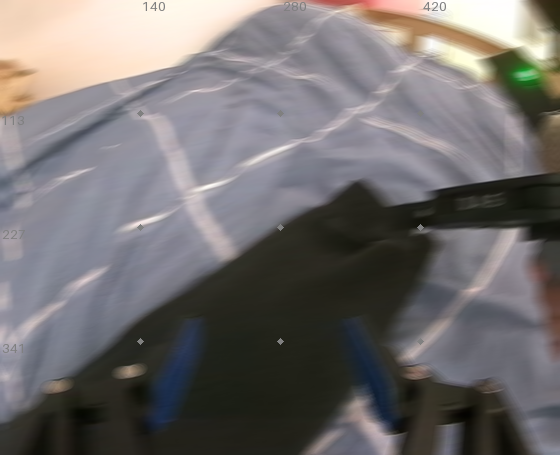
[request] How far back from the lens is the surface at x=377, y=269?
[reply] 6.9 inches
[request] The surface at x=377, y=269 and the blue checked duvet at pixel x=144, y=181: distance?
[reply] 11.4 inches
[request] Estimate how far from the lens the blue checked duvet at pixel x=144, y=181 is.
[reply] 12.3 inches
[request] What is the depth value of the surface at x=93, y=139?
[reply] 17.9 inches
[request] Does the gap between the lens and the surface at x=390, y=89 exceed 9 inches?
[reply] Yep
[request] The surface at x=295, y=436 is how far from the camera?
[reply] 4.9 inches
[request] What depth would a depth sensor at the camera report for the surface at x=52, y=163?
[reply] 16.3 inches
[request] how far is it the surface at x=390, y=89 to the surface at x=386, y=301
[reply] 17.9 inches
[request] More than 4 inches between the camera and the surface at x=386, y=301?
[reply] Yep
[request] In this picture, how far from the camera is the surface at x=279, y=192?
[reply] 12.0 inches
